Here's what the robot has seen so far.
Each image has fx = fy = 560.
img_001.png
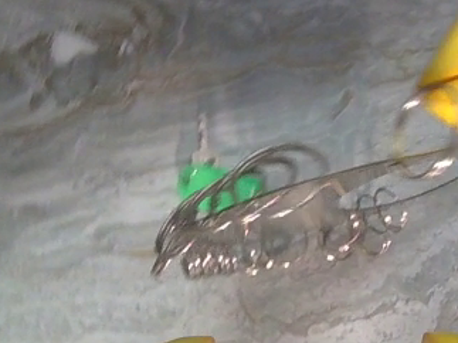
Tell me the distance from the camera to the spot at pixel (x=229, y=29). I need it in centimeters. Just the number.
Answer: 31.8
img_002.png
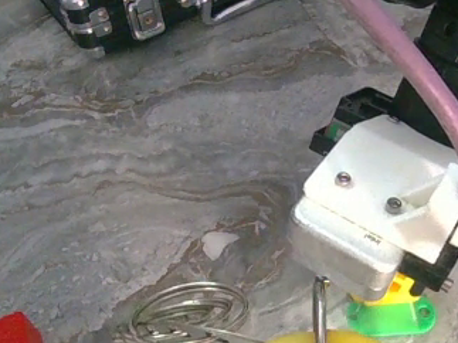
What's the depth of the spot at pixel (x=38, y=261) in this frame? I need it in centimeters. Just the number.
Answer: 34.7
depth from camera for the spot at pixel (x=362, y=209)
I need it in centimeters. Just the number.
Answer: 18.4
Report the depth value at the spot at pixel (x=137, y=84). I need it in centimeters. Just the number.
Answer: 44.2
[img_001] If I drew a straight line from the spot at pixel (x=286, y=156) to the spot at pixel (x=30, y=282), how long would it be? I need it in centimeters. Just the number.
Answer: 13.5
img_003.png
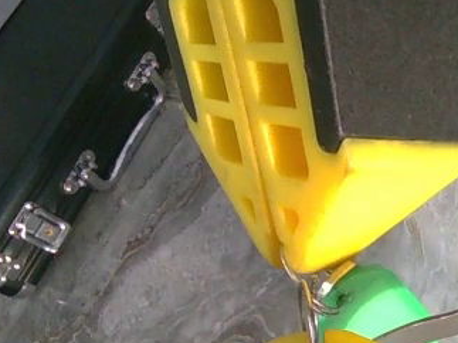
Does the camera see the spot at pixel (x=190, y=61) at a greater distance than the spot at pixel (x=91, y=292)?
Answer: no
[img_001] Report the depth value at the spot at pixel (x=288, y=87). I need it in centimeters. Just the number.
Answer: 31.3
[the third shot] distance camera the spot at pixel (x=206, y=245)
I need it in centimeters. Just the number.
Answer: 37.6
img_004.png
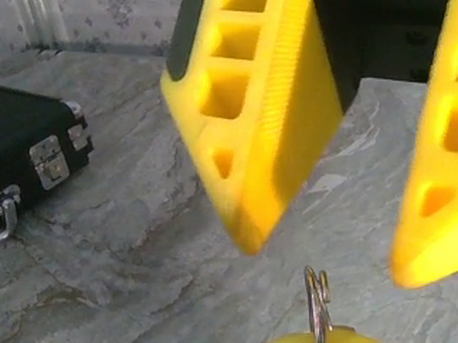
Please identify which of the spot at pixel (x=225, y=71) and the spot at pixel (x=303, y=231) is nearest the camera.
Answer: spot at pixel (x=225, y=71)
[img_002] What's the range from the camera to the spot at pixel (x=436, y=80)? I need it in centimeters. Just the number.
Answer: 15.3
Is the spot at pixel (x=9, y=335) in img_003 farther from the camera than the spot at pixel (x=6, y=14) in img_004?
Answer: no
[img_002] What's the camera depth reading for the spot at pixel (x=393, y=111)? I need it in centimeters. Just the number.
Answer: 23.7
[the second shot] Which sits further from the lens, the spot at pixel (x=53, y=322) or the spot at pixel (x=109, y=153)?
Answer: spot at pixel (x=109, y=153)
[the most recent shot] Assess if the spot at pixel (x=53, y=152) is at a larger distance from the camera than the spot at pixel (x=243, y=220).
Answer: yes
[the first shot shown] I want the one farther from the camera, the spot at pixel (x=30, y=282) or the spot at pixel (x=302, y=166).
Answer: spot at pixel (x=302, y=166)
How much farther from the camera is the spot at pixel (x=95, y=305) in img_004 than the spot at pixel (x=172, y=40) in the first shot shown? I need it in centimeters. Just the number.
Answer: 8.4
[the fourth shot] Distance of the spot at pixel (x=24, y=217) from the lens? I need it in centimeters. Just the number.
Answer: 48.7
